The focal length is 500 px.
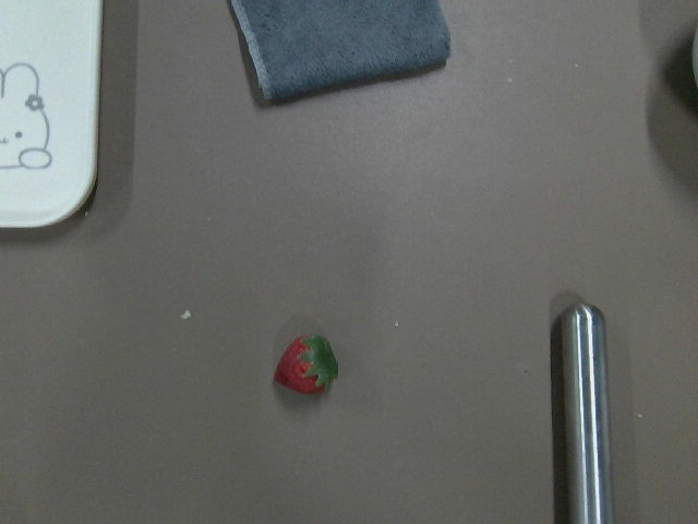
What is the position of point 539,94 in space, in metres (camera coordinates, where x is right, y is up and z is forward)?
(0.121, 0.106, 0.322)

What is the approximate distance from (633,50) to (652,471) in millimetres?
266

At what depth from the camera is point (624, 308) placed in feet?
1.024

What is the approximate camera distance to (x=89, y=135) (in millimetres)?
294

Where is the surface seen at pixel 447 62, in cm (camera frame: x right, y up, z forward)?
(6.2, 12.5, 31.9)

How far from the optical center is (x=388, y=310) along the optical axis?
0.991ft

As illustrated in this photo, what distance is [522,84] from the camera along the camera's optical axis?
0.322 metres

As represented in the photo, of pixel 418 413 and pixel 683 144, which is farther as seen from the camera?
pixel 683 144

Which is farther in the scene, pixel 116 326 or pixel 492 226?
pixel 492 226

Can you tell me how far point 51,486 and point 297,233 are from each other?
19.7 cm

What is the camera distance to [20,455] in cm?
28.0

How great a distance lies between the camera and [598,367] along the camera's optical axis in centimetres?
28.7

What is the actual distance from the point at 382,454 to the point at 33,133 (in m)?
0.277

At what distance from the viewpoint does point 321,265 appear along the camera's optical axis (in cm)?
30.2

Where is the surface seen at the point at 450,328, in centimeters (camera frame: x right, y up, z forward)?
(6.1, -4.1, 30.4)

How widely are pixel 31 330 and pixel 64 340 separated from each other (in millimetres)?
20

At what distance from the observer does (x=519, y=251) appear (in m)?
0.311

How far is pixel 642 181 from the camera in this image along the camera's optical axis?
321 millimetres

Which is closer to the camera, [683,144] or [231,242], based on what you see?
[231,242]

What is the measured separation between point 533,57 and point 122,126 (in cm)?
26.0

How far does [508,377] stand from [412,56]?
0.202 meters
